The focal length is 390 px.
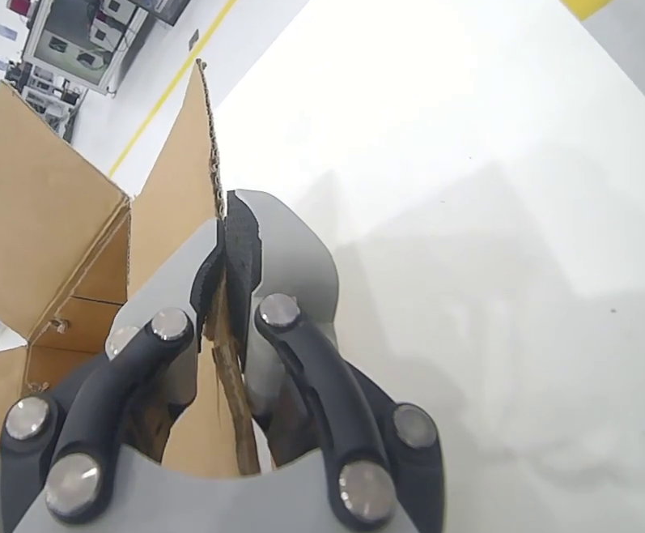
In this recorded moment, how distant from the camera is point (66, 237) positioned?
0.276 m

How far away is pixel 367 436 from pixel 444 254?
0.674ft

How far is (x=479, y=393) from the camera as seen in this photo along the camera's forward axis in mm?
236

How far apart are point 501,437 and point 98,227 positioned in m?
0.285

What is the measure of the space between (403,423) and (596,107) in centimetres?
21.9

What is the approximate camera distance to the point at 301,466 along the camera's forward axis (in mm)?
66

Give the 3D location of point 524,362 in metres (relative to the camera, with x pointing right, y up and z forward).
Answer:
(0.100, -0.047, 0.224)

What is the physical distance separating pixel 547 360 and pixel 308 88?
30.3 centimetres

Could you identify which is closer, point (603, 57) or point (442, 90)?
point (603, 57)

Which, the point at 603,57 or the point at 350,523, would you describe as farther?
the point at 603,57

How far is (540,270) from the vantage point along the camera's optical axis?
8.88 inches

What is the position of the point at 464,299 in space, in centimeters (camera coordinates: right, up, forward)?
(8.0, -1.8, 25.0)

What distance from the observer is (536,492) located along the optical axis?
211 millimetres

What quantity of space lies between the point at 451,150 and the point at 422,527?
244 millimetres

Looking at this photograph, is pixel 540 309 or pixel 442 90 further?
pixel 442 90

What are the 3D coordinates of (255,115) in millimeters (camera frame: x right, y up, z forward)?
(-78, 178, 439)

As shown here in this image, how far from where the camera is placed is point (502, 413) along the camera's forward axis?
22.7 cm

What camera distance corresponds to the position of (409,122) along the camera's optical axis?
0.295 m

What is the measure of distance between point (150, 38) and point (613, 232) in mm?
3530

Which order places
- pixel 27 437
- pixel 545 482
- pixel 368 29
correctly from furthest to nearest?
pixel 368 29 → pixel 545 482 → pixel 27 437

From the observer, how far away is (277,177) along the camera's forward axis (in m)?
0.390

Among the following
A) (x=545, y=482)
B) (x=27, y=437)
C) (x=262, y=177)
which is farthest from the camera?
(x=262, y=177)

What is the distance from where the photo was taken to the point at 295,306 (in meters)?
0.089
